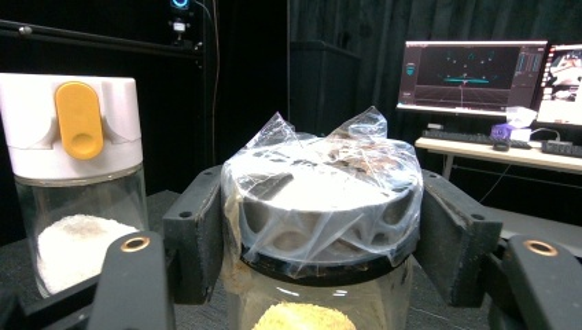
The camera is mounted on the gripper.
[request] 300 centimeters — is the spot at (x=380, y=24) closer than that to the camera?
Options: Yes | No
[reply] Yes
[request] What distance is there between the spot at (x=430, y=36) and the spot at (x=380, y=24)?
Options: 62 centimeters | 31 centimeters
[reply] 31 centimeters
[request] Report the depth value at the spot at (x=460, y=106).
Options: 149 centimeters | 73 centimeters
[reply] 149 centimeters
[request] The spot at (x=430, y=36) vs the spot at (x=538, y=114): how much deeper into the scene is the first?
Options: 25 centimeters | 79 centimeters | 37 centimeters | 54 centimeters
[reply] 37 centimeters
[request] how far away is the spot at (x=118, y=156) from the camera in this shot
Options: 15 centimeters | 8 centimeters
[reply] 15 centimeters
